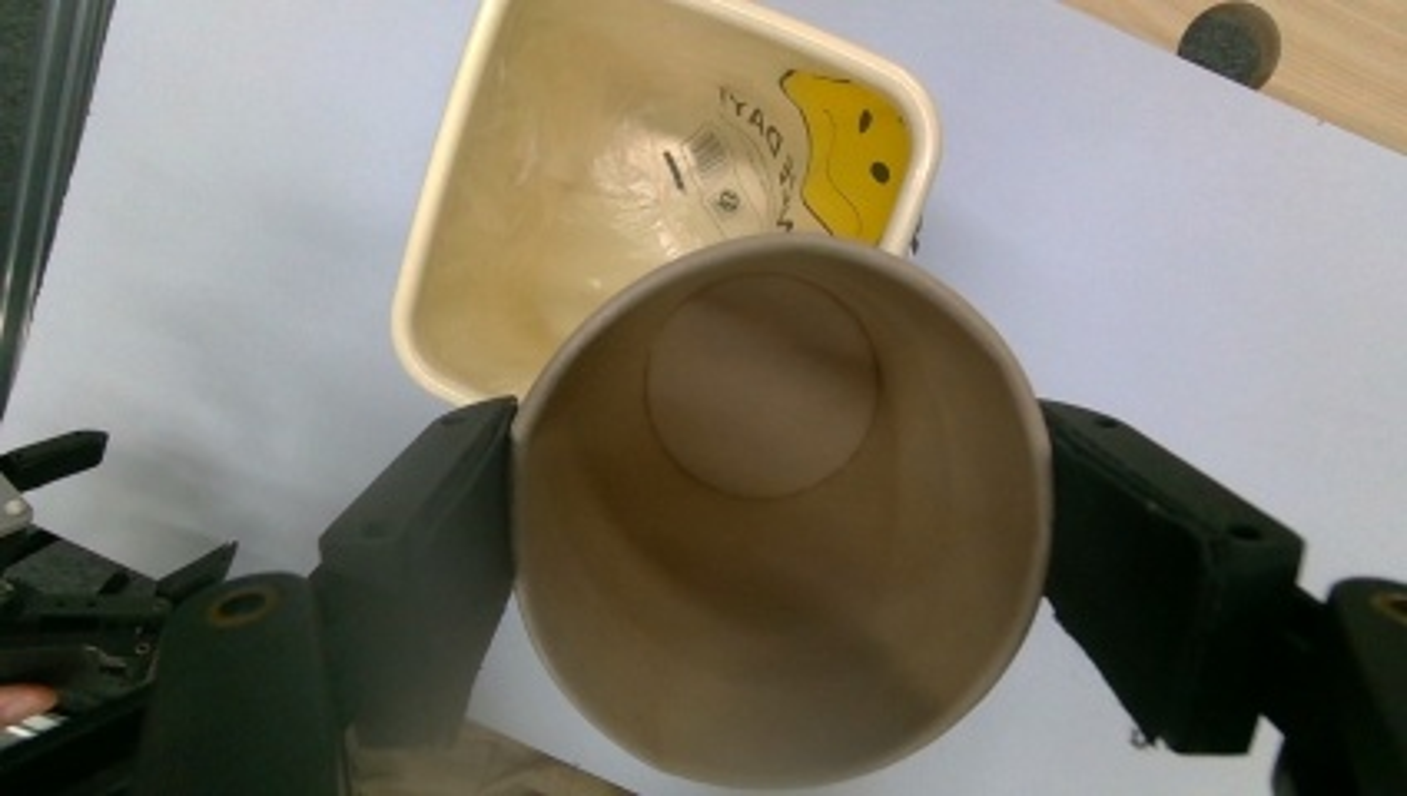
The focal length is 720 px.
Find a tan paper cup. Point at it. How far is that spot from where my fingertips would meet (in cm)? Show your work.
Where the fingertips would meet: at (759, 439), depth ≈ 11.2 cm
Tan paper cup: at (784, 456), depth ≈ 16.3 cm
Ahead = object depth - fingertip depth = 16.3 - 11.2 = 5.1 cm
Right of the fingertips ≈ 1.0 cm
Down from the fingertips ≈ 0.7 cm
Distance = sqrt(ahead^2 + right^2 + down^2) = sqrt(5.1^2 + 1.0^2 + 0.7^2) = 5.2 cm
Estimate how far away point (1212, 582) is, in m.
0.063
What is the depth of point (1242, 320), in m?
0.367
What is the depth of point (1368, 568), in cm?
38.3
